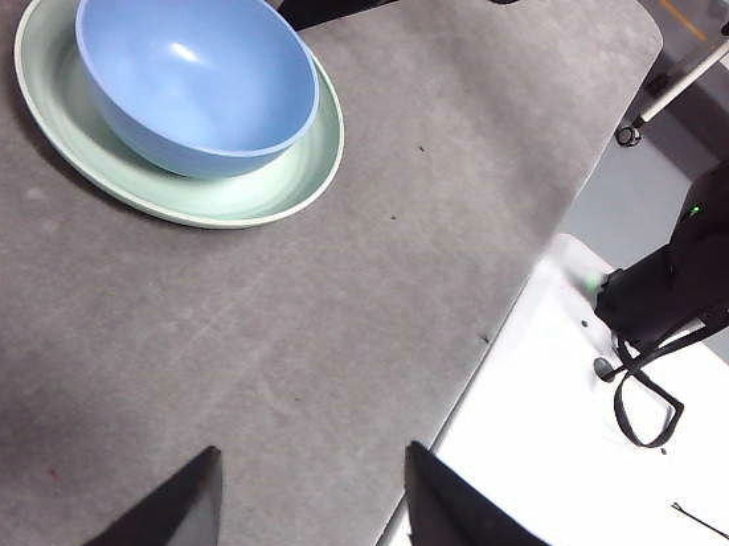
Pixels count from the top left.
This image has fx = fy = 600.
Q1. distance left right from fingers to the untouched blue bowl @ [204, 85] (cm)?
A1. Left 7cm

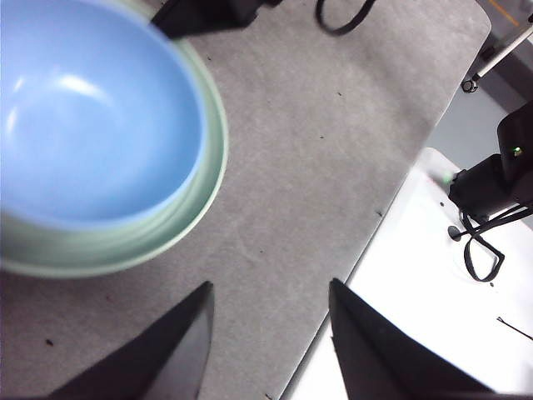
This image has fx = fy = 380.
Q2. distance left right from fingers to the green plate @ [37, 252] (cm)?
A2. Left 14cm

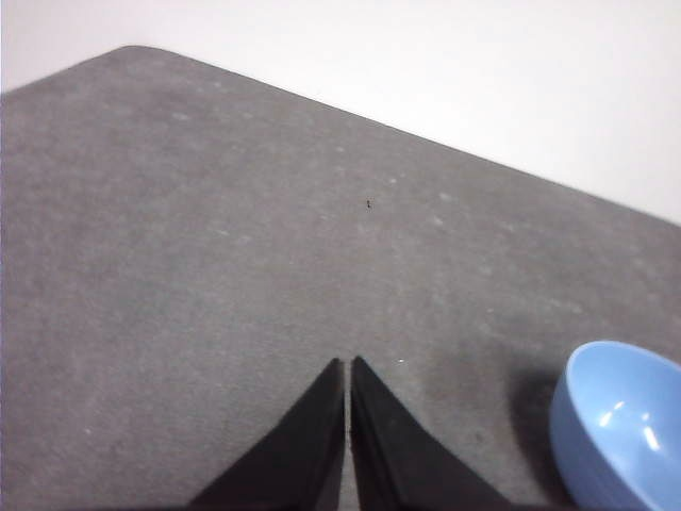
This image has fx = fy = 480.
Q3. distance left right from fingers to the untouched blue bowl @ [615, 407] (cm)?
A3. Right 17cm

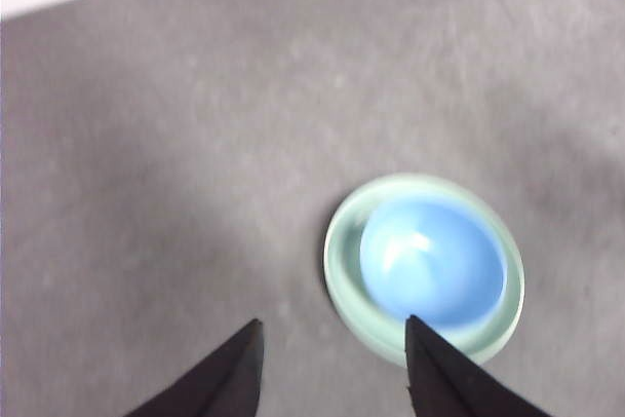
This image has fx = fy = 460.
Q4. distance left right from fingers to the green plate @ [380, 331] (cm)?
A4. Right 4cm

